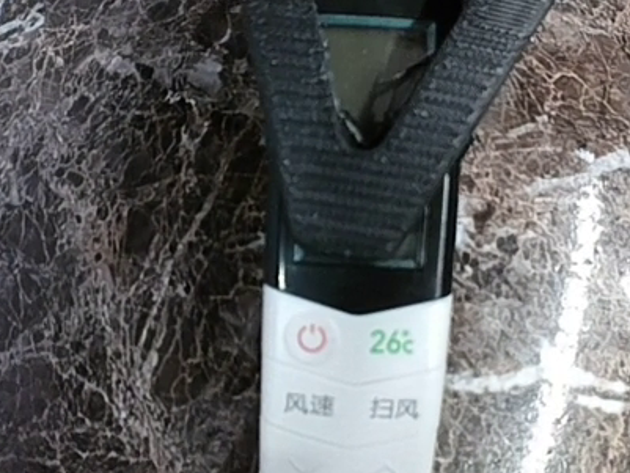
Camera distance of the spot at pixel (x=128, y=458)? Use cm. Answer: 12.5 centimetres
Guess how far the spot at pixel (x=77, y=21) is from the lens. Use cm. Answer: 15.2 centimetres
What is the distance between the camera and the spot at pixel (x=261, y=29)? Use cm. Answer: 6.7 centimetres
Give the 3D distance separating the spot at pixel (x=168, y=35) and the spot at pixel (x=261, y=29). Use cm. Answer: 9.6 centimetres
What's the range from the camera to the spot at pixel (x=168, y=35)? Use cm. Answer: 14.9 centimetres
